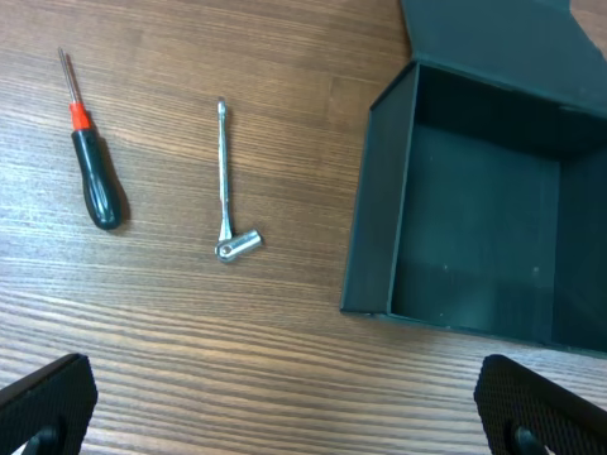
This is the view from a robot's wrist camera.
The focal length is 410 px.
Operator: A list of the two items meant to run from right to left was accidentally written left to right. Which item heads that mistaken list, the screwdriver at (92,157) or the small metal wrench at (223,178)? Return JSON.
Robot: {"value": "the screwdriver"}
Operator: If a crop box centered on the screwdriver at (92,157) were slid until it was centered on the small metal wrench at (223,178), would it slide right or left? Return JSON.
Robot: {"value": "right"}
